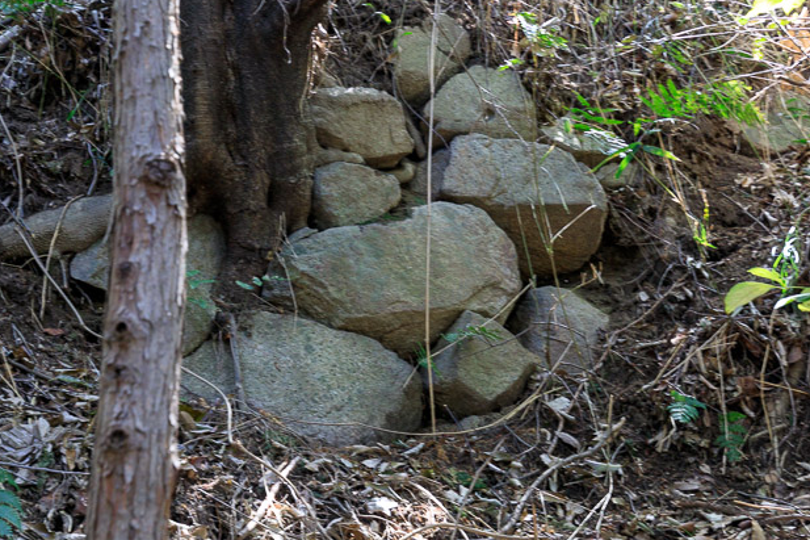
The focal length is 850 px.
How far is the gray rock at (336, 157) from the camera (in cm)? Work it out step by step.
Edges: (313, 160), (363, 158)
Physical span: about 25.9 cm
Span in the image = sqrt((363 - 313)^2 + (160 - 158)^2) = 50 px
Depth = focal length * physical span / span in the image = 850 * 25.9 / 50 = 440.3 cm
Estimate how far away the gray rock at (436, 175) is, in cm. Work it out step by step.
Edges: (436, 151), (425, 203)
Physical span: about 28.1 cm
Span in the image = sqrt((436 - 425)^2 + (203 - 151)^2) = 53 px
Depth = focal length * physical span / span in the image = 850 * 28.1 / 53 = 450.7 cm
